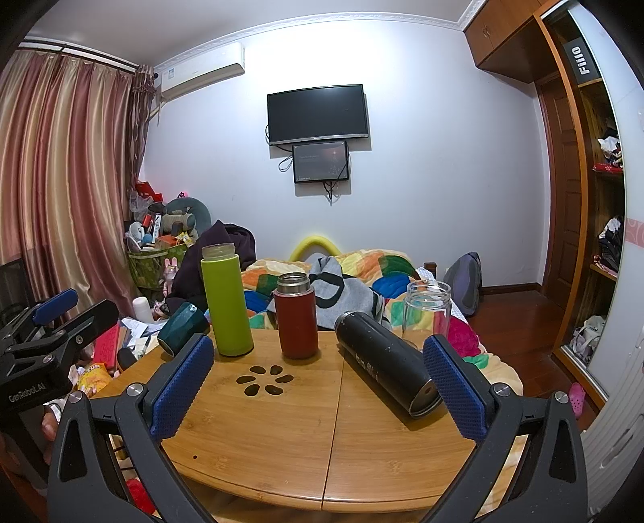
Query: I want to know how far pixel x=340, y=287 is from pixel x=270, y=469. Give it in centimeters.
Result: Approx. 57 centimeters.
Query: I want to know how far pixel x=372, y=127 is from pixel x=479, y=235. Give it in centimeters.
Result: Approx. 122 centimeters.
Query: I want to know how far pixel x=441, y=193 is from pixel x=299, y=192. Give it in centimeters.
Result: Approx. 111 centimeters.
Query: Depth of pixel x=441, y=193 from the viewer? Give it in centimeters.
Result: Approx. 169 centimeters.
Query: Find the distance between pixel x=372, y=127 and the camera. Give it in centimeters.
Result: Approx. 162 centimeters.
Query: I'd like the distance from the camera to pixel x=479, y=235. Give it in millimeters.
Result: Approx. 1724 millimeters.
